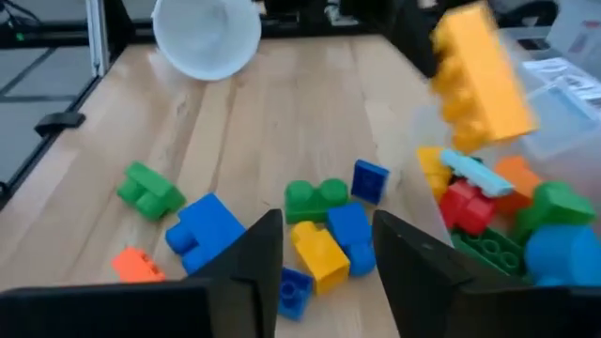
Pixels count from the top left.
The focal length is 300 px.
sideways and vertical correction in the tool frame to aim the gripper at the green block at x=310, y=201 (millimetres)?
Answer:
left: 4 millimetres and down: 72 millimetres
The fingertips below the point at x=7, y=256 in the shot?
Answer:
no
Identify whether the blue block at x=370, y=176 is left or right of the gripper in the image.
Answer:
right
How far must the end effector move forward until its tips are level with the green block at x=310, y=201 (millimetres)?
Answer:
162 millimetres
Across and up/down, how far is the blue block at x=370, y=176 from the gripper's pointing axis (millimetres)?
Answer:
right: 55 millimetres and down: 55 millimetres
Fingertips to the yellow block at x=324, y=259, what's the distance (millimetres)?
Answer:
145 millimetres
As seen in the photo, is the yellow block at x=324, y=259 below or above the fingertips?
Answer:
below
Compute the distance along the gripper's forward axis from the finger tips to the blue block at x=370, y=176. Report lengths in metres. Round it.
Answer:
0.18 metres
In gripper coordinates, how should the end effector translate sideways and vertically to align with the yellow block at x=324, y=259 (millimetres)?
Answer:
right: 6 millimetres and down: 97 millimetres
